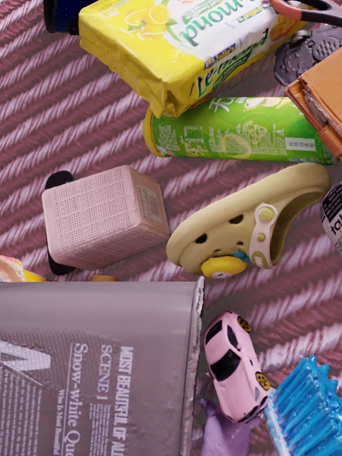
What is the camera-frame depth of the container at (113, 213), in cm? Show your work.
Edge pixels: (44, 225), (164, 208)
True size across the view ≈ 14.0 cm
Size in the image = √((164 - 44)² + (225 - 208)²) = 121 px
Focal length ≈ 580 px
Distance from the camera = focal length × true size / size in the image = 580 × 14.0 / 121 = 67.1 cm
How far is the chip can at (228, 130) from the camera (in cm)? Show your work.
Edge pixels: (142, 123), (316, 131)
True size across the view ≈ 18.9 cm
Size in the image = √((316 - 142)² + (131 - 123)²) = 174 px
Distance from the camera = focal length × true size / size in the image = 580 × 18.9 / 174 = 63.0 cm
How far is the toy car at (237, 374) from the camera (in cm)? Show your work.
Edge pixels: (218, 316), (253, 419)
True size across the view ≈ 10.9 cm
Size in the image = √((253 - 218)² + (419 - 316)²) = 109 px
Distance from the camera = focal length × true size / size in the image = 580 × 10.9 / 109 = 58.0 cm
